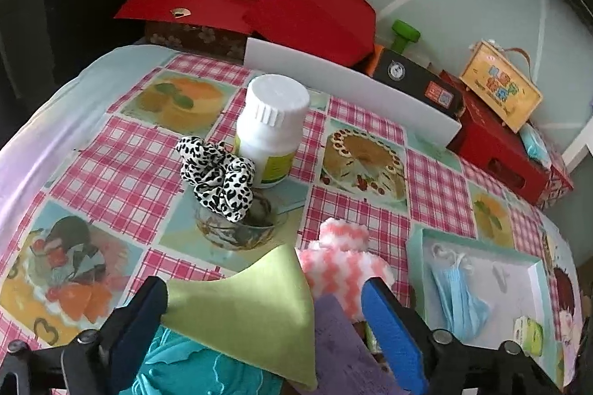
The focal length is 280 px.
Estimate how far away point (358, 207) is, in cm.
28.0
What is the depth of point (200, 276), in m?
0.212
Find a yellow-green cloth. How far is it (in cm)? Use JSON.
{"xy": [254, 316], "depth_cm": 12.0}
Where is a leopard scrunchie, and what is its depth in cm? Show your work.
Pixel: (219, 177)
Endpoints: (197, 200), (229, 152)
Span in pixels = √((229 − 197)² + (200 − 152)²) = 58 px
Real span ≈ 5.0 cm
Distance from the camera = focal length × real span / span in pixels = 280 × 5.0 / 58 = 24.1 cm
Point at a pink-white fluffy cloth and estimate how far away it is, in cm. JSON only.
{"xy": [337, 265], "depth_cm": 18.5}
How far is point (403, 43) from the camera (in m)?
0.521
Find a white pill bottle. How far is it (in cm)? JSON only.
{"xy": [269, 126], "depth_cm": 20.3}
